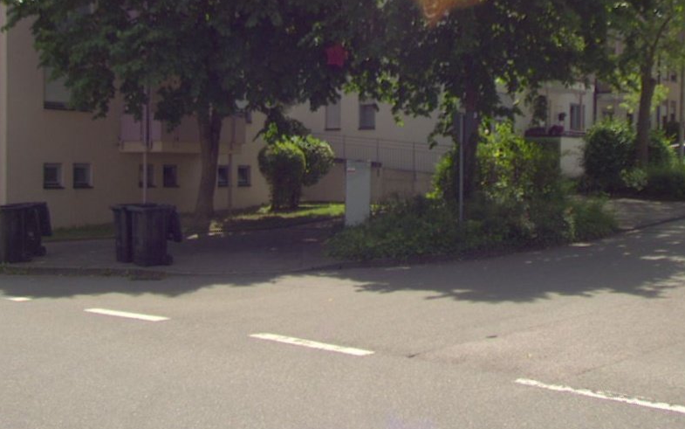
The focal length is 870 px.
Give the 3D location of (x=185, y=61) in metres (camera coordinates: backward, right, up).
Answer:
(-17.00, -3.10, 2.93)

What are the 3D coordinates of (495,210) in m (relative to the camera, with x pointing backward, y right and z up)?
(-17.40, 3.02, 0.08)

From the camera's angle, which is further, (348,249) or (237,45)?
(237,45)

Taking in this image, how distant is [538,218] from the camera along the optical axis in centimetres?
1728

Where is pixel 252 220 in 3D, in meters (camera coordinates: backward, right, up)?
(-22.15, -2.31, -0.15)

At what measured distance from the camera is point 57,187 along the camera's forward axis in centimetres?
2215

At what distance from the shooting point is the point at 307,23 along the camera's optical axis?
60.0 ft

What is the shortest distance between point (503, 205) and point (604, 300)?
7.36 metres

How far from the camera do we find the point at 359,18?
17.2m

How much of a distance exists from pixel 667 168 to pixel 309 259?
47.5ft

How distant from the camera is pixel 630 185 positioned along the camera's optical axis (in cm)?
2628

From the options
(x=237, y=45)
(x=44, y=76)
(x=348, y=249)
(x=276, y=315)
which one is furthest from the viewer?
(x=44, y=76)

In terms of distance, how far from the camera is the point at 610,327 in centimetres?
928

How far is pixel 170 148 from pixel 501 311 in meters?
14.3

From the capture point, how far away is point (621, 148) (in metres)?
27.1

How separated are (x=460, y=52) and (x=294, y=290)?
26.5ft

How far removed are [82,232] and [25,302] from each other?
934 centimetres

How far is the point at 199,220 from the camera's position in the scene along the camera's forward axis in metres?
21.6

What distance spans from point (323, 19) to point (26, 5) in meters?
6.53

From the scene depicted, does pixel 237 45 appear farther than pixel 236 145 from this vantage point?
No

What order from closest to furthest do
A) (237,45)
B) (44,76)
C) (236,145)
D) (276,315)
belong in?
(276,315) → (237,45) → (44,76) → (236,145)

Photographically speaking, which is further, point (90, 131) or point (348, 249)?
point (90, 131)

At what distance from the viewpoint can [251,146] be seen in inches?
1093
